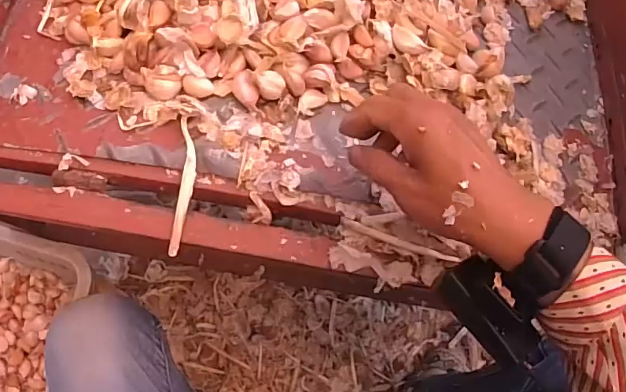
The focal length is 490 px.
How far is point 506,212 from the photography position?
24.5 centimetres

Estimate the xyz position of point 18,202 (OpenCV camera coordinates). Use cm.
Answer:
(-22.9, 0.0, 32.9)

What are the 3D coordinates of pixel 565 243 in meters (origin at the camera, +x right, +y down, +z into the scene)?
(0.136, 0.020, 0.232)

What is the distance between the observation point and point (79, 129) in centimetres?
36.2

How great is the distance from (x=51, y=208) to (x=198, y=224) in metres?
0.117

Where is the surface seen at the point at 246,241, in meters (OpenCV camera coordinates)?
(-0.049, 0.034, 0.353)

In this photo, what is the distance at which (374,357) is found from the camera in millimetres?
656

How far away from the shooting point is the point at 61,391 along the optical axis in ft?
1.168

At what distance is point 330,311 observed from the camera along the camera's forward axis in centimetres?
67.5

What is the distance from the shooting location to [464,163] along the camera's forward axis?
0.833ft

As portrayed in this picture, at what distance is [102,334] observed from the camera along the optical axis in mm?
376

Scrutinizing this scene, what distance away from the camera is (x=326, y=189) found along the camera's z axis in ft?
1.212

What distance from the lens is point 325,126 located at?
389mm
